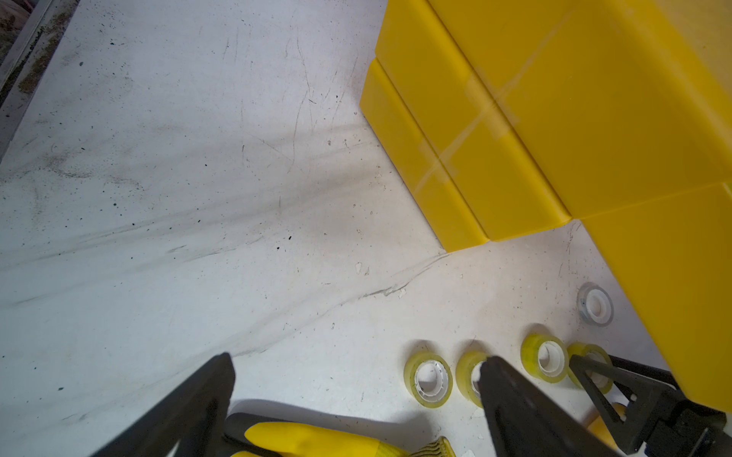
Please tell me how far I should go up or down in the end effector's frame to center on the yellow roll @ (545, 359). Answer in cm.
down 17.8
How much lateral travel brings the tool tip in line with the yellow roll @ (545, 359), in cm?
right 21.7
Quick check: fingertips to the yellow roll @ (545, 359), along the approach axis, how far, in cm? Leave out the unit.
13.9
